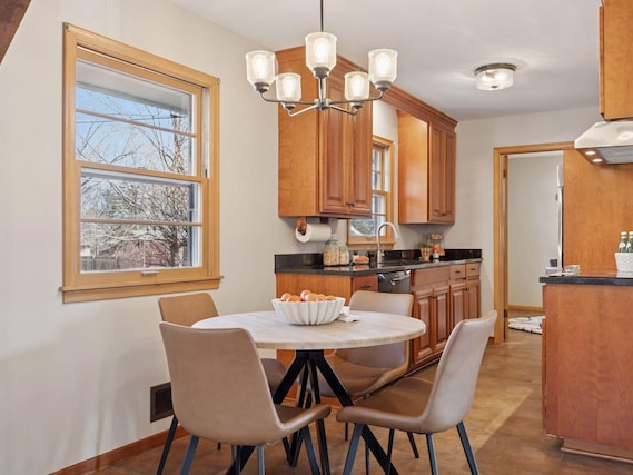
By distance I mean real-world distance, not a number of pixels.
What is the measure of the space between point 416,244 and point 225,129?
324 centimetres

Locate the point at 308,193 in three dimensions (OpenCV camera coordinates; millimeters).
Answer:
(-54, -309, 3767)

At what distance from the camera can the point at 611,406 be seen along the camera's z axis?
8.79ft

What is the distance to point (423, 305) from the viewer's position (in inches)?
179

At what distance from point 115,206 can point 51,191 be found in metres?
0.38

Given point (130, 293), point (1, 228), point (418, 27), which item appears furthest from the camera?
point (418, 27)

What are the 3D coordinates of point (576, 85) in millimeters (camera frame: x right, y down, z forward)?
(2246, -1315, 4629)

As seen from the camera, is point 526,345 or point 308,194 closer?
point 308,194

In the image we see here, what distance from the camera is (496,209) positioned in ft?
19.2

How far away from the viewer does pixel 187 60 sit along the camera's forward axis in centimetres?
316

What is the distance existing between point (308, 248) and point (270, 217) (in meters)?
0.53

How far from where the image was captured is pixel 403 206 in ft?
18.6

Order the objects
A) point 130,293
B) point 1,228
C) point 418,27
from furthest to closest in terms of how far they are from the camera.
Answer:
point 418,27, point 130,293, point 1,228

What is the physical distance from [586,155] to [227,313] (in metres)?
2.56

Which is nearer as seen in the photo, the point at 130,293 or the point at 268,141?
the point at 130,293

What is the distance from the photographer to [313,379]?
7.79 feet

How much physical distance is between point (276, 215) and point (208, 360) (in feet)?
7.10

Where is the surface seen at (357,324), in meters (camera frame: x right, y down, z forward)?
(0.18, 0.37, 2.32)

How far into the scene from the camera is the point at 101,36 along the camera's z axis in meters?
2.67

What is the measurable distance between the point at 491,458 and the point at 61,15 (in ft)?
9.78

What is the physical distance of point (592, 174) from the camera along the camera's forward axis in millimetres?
3938

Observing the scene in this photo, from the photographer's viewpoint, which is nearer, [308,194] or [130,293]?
[130,293]

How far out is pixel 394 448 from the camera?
114 inches
